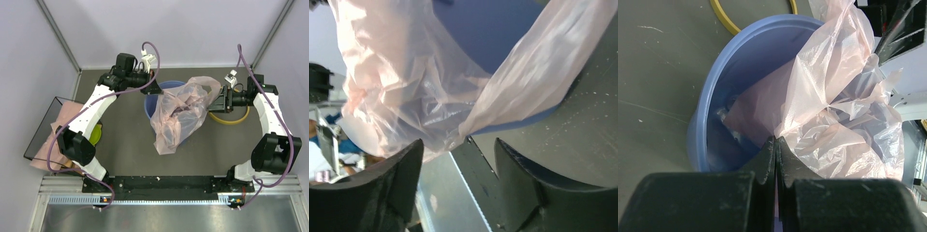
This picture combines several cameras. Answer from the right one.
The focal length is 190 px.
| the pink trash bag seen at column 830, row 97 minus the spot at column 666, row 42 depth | -19.4 cm |
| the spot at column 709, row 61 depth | 41.1 cm |
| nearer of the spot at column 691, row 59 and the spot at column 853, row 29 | The spot at column 853, row 29 |
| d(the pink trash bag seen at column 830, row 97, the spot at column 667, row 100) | 31.6 cm |
